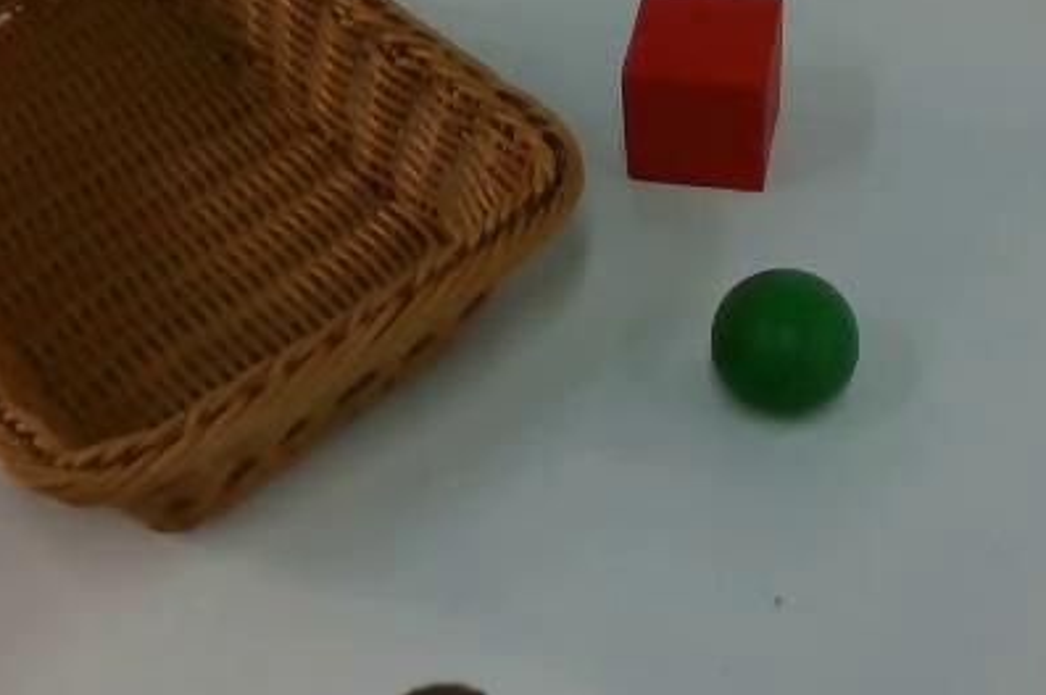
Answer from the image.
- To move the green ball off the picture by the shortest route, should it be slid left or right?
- right
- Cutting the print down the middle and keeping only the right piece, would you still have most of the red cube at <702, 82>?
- yes
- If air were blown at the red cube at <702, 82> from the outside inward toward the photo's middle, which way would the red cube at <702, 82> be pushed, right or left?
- left
